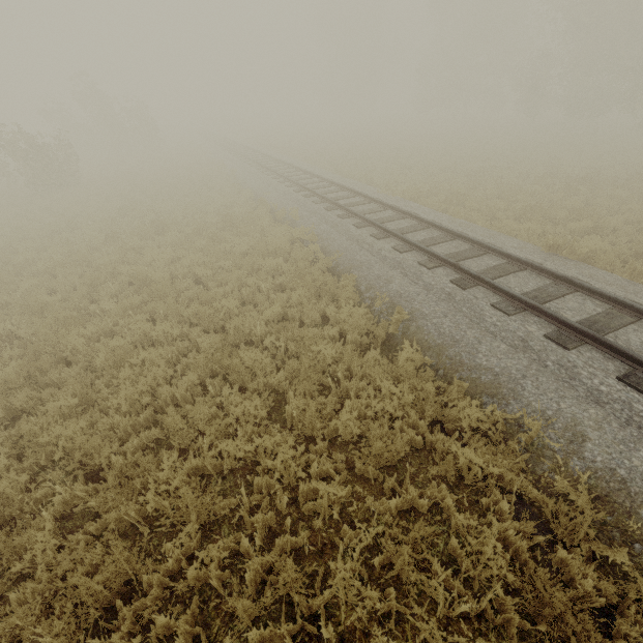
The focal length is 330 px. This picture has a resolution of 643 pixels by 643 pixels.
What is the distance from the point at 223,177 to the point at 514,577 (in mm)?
23053

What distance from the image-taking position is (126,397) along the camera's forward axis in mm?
5643

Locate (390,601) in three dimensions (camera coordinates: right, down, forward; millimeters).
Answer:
(739, 2972, 3523)

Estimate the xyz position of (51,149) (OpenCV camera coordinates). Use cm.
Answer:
(-1708, -1088, 2107)

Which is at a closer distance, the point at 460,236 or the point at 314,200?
the point at 460,236

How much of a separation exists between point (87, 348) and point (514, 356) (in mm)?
8438

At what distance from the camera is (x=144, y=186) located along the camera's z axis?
21.3 m

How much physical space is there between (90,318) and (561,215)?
15.4 meters

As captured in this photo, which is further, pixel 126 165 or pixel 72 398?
pixel 126 165

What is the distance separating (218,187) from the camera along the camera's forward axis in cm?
1983

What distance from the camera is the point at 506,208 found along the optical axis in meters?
13.2

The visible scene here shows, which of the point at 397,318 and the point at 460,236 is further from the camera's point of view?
the point at 460,236

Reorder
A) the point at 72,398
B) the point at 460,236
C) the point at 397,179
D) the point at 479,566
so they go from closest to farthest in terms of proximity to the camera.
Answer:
1. the point at 479,566
2. the point at 72,398
3. the point at 460,236
4. the point at 397,179

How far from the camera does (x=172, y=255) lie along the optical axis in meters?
11.5

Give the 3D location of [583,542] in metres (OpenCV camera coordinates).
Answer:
(2.95, 2.48, 3.71)

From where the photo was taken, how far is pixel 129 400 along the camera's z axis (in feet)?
18.7

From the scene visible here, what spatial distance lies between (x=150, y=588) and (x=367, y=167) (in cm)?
2177

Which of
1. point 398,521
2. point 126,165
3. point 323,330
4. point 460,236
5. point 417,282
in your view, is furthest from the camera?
point 126,165

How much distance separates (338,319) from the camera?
7.74 meters

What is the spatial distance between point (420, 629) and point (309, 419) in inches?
109

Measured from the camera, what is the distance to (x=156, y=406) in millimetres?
5914

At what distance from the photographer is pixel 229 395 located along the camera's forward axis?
6.25m
